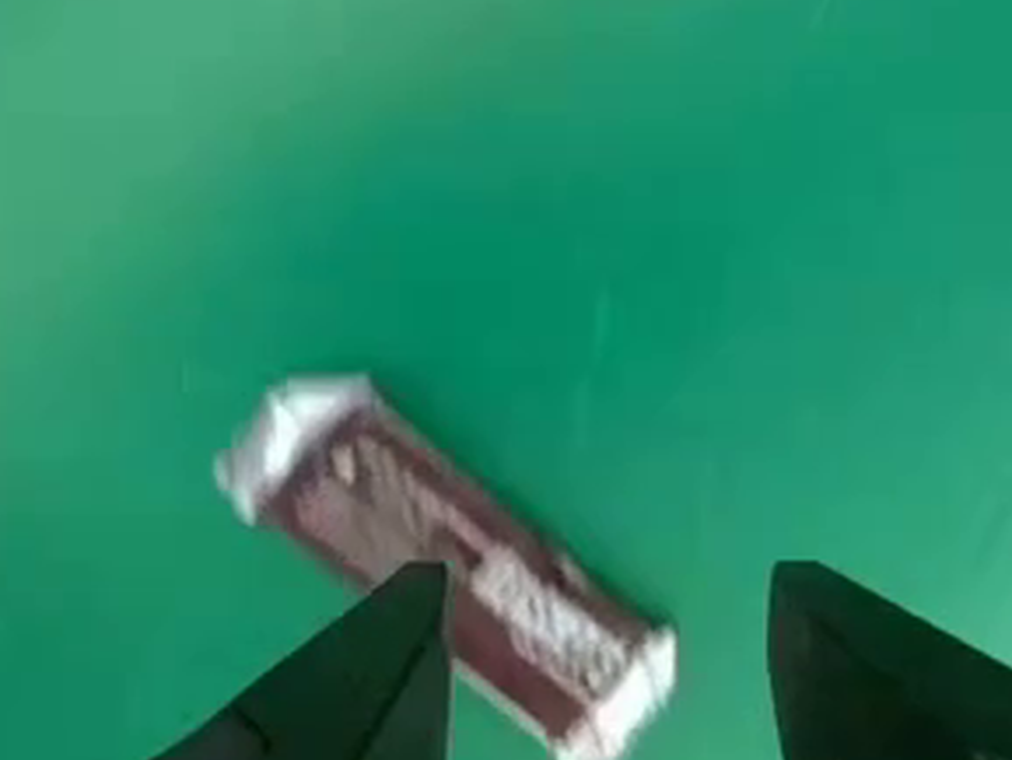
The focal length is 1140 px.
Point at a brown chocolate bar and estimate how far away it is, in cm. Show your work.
Location: (334, 474)
Edge pixels: (259, 413), (649, 716)
Size in the image = sqrt((649 - 259)^2 + (716 - 413)^2) = 494 px
Physical size ≈ 8.8 cm
Distance = focal length * physical size / size in the image = 1140 * 8.8 / 494 = 20.3 cm
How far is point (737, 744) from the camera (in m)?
0.220
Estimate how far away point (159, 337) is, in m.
0.194
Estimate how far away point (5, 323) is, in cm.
19.2
